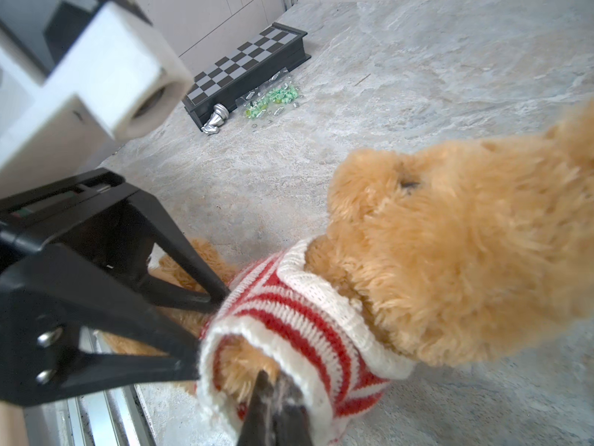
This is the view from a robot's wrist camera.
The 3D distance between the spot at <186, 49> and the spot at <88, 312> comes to 701 mm.
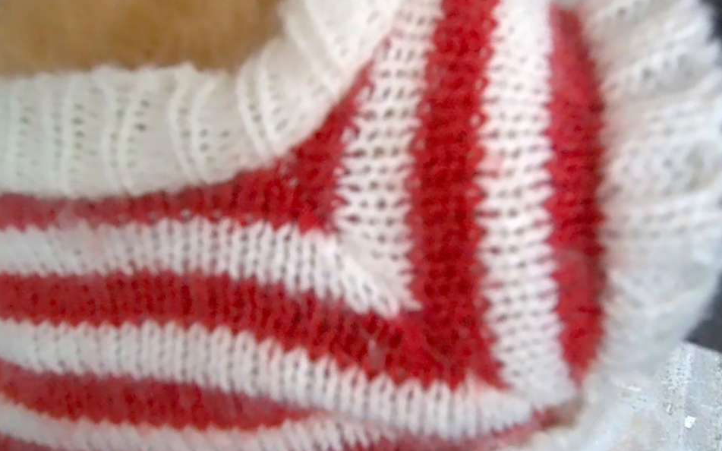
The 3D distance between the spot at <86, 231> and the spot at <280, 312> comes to 29 mm.
